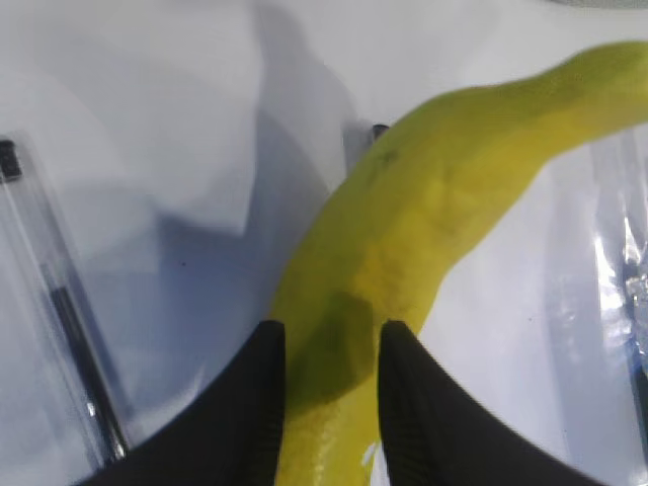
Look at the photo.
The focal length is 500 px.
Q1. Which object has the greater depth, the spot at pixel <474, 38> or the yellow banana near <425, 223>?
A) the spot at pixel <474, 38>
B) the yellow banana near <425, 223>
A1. A

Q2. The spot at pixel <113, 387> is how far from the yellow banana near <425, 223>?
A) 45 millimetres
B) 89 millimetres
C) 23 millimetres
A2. B

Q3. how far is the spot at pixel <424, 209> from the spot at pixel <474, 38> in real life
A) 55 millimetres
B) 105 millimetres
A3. B

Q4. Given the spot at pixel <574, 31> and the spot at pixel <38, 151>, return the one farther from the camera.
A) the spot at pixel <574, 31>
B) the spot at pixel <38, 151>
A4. A

